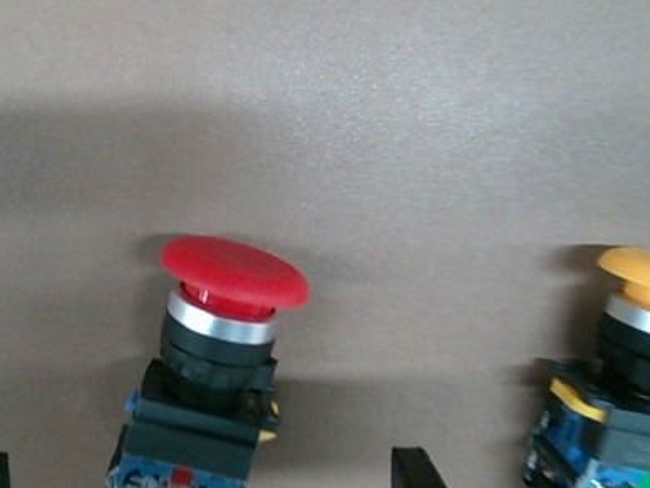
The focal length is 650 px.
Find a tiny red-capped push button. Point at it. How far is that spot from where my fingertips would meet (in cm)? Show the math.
Where the fingertips would meet: pixel (200, 461), depth ≈ 16.4 cm
Tiny red-capped push button: pixel (233, 280), depth ≈ 15.4 cm
Forward = object depth - fingertip depth = 15.4 - 16.4 = -1.0 cm
Right of the fingertips ≈ 0.8 cm
Down from the fingertips ≈ -4.7 cm
Distance = √(forward² + right² + down²) = √((-1.0)² + 0.8² + (-4.7)²) = 4.9 cm
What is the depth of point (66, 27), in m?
0.17
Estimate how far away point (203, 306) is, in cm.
15.8
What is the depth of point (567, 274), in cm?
18.4
